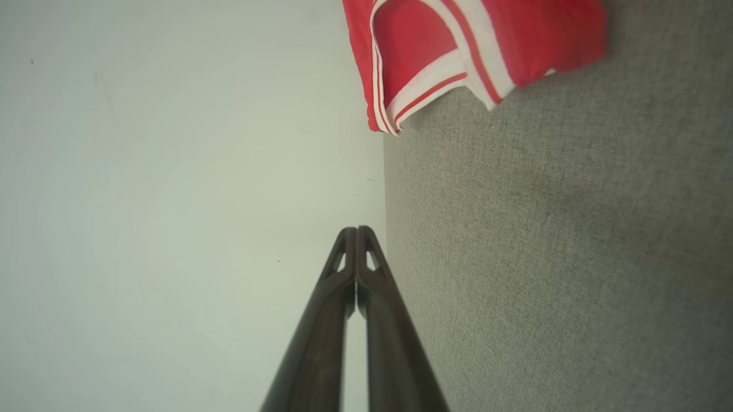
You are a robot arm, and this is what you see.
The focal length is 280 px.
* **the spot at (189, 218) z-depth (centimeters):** 57.2
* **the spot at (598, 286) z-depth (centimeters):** 15.9
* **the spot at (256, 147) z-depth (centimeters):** 54.2
